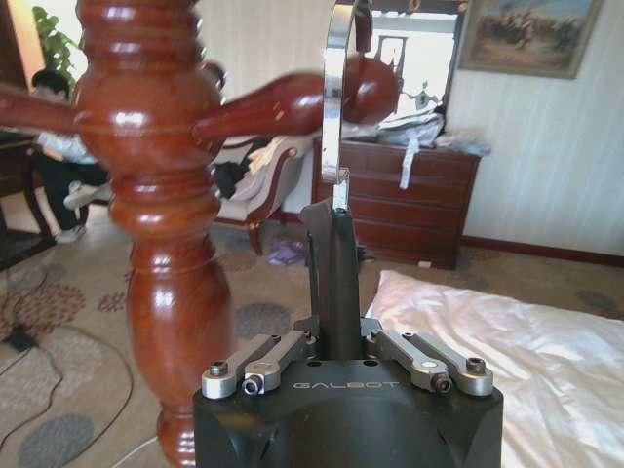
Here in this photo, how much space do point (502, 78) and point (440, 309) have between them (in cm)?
226.2

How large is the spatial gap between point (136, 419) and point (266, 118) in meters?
1.77

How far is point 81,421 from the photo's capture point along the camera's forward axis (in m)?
1.56

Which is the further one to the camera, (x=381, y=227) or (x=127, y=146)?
(x=381, y=227)

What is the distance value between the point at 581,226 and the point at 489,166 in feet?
3.02

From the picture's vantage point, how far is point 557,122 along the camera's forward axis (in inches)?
113.27

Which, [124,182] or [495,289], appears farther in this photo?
[495,289]

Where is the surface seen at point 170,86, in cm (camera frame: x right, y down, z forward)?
(-8.1, -8.6, 21.5)

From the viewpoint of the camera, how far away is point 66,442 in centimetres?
148.0

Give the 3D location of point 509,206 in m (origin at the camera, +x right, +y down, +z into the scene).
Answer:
(1.630, -0.271, 3.191)

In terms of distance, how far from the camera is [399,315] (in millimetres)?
1303

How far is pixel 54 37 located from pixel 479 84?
3878 millimetres

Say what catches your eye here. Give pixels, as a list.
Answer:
- black clothes hanger (331, 263)

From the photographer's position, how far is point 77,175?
9.067 ft

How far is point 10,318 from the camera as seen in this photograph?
6.908 ft

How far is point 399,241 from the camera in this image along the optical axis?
297.6cm

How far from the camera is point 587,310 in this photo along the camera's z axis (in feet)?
8.34
